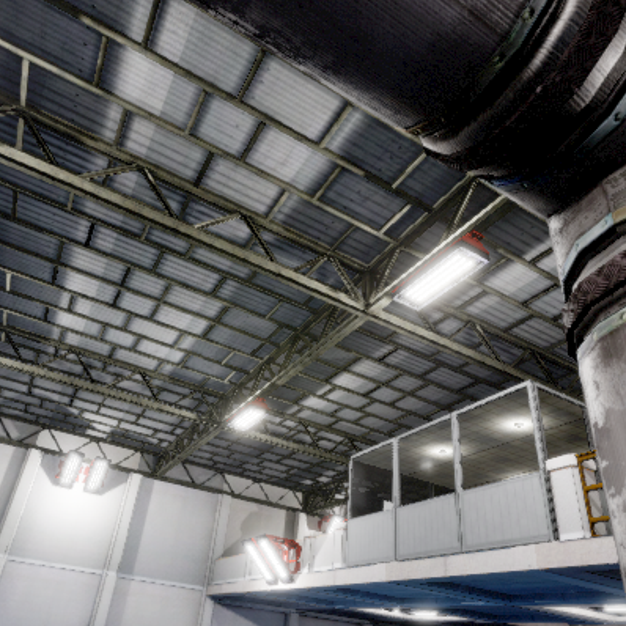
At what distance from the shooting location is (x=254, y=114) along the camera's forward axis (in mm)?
7841

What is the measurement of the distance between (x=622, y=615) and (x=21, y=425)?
2118 cm

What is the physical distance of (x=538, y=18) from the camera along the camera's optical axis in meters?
1.01

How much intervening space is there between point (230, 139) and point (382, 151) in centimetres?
243

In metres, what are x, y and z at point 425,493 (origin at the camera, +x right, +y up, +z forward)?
(5.18, -8.47, 22.99)

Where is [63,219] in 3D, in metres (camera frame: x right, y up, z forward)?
(-4.99, 1.82, 10.01)

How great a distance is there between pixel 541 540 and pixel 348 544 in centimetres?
570

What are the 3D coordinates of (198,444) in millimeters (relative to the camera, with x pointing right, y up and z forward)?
(-3938, -4550, 16674)

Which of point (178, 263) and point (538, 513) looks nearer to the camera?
point (538, 513)

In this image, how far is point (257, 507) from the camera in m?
22.5

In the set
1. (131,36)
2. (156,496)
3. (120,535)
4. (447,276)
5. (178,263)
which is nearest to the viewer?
(131,36)

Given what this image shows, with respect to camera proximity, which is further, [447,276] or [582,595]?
[582,595]

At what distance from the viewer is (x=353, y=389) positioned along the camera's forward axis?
1502 centimetres

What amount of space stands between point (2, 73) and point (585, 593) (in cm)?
1455

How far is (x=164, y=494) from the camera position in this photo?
2061 cm

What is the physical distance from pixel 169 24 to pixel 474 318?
8.24m

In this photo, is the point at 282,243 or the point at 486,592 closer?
the point at 282,243

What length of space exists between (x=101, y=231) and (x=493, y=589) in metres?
11.9

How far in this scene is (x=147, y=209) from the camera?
27.0 ft

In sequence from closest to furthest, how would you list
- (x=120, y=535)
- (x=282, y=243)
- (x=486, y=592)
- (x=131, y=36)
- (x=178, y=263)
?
(x=131, y=36) < (x=282, y=243) < (x=178, y=263) < (x=486, y=592) < (x=120, y=535)

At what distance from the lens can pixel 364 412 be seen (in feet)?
53.0

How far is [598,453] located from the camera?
1.06 meters

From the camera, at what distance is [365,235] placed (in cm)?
983
